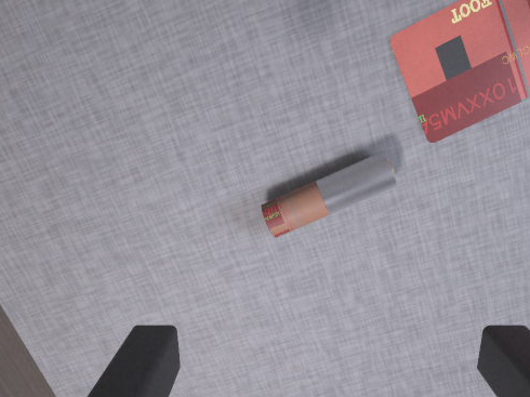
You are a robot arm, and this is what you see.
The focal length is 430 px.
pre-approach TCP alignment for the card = 0.09 m to the right, 0.08 m up
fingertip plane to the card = 0.13 m
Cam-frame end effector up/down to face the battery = Up
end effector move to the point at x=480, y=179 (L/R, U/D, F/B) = 0.09 m to the right, 0.02 m up, 0.13 m forward
